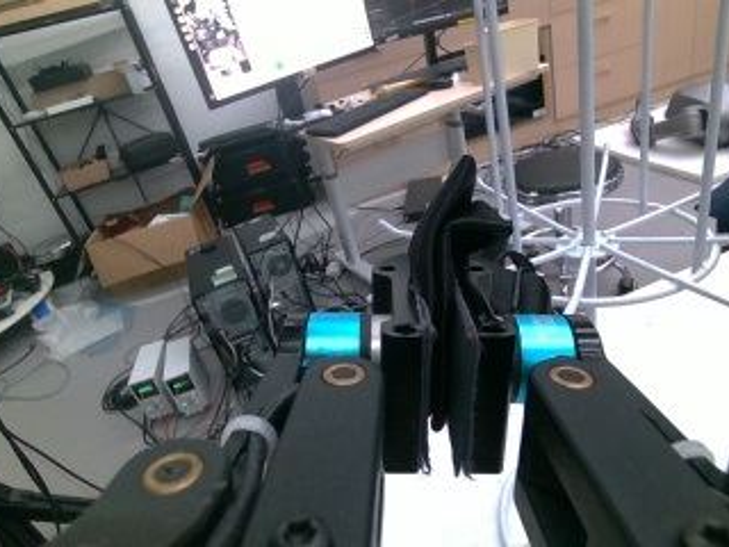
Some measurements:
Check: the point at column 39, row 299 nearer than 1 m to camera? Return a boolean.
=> False
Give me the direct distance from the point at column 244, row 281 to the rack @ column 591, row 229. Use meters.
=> 1.29
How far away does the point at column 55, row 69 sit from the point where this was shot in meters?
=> 2.47
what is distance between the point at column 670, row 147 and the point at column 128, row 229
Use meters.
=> 2.58
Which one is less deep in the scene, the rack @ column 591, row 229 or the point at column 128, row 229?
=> rack @ column 591, row 229
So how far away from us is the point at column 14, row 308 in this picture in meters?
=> 2.21
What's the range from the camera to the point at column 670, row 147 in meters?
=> 2.21
